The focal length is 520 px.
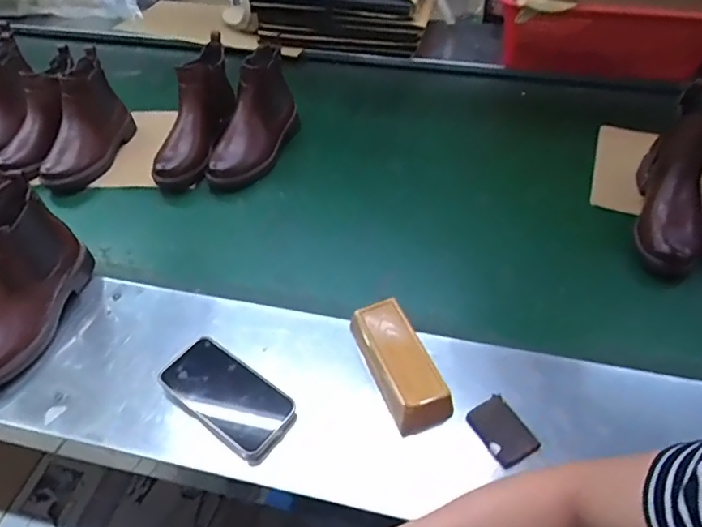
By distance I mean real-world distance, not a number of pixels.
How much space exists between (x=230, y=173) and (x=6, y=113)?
0.47 m

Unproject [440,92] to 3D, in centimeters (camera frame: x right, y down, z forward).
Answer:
(19.0, -36.1, 110.2)

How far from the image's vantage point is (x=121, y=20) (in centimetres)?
133.8

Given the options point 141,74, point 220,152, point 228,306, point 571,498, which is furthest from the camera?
point 141,74

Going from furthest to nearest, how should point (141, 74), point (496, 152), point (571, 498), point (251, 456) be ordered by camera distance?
point (141, 74) > point (496, 152) > point (251, 456) > point (571, 498)

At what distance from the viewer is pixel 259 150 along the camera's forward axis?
0.94m

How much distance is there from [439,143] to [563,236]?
386 mm

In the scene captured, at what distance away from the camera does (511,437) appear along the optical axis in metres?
0.56

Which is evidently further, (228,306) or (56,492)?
(56,492)

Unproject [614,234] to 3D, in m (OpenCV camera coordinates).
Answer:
(0.428, -0.047, 0.847)

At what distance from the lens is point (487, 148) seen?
3.719ft

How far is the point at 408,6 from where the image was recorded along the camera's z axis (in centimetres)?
104.5

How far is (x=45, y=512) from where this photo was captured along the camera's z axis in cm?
124.5

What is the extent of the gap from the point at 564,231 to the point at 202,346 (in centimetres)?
60.8

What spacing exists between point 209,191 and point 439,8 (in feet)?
2.20

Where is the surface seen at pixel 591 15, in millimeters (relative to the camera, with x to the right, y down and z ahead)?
(416, -428, 901)

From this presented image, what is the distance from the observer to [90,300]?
2.477 feet

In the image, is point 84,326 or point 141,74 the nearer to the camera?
point 84,326

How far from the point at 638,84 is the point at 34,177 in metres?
1.18

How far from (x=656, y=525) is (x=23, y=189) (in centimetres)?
73.3

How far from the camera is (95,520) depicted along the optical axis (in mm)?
1241

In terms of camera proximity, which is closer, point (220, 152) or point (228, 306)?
point (228, 306)

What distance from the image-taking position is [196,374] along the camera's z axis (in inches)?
24.57
